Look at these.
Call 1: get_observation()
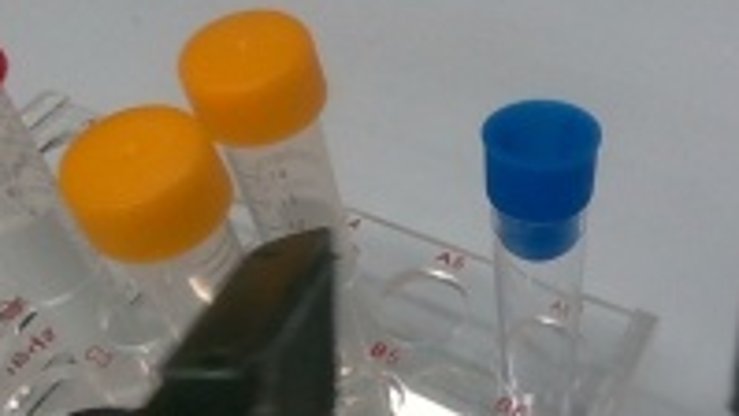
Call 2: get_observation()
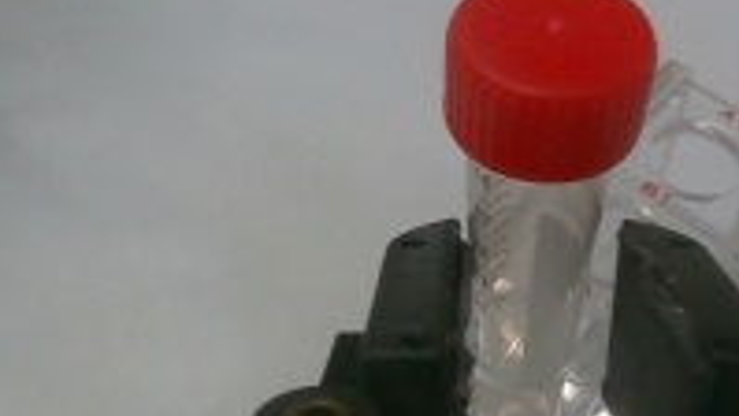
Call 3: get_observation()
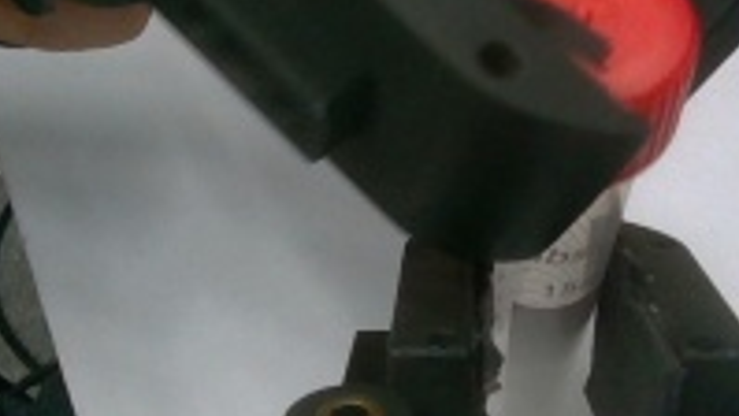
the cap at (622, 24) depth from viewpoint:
62 mm
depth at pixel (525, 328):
95 mm
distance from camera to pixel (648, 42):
61 mm
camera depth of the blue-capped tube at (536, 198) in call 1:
108 mm
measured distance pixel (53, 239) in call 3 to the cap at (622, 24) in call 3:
246 mm
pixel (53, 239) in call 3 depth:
275 mm
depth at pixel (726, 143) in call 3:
271 mm
